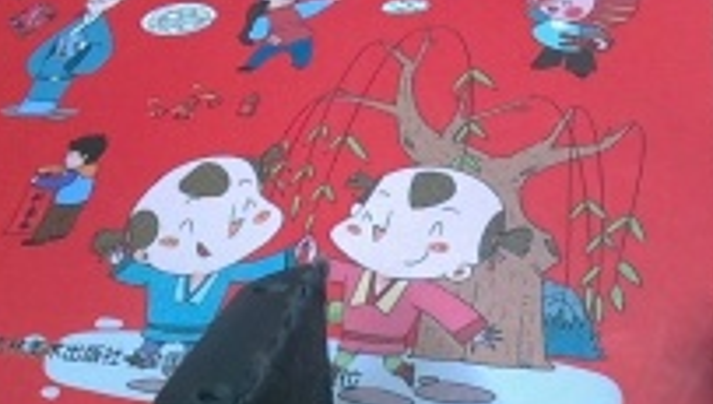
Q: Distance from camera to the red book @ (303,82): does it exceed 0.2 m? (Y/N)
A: N
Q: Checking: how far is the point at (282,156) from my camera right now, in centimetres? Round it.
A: 14 cm
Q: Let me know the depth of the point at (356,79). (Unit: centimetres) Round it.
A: 15 cm
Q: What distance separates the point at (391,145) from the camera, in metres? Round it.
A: 0.13 m
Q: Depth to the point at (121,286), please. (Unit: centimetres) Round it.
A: 12 cm
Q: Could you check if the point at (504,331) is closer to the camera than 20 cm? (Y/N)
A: Y
